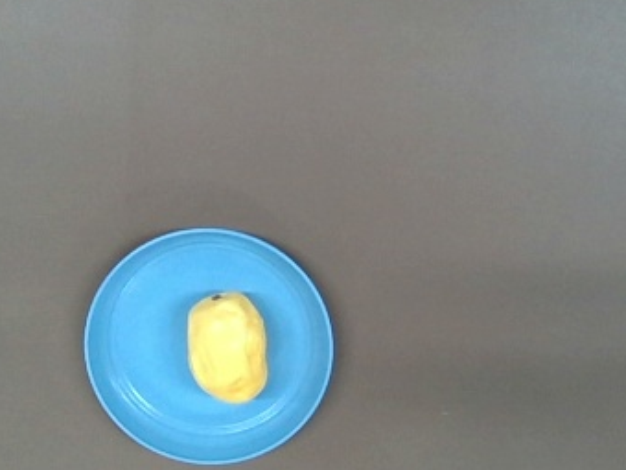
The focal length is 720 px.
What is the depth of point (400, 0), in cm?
53.7
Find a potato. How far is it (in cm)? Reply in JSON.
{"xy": [225, 347], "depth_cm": 54.3}
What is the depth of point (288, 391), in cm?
58.8
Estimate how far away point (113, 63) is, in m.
0.549
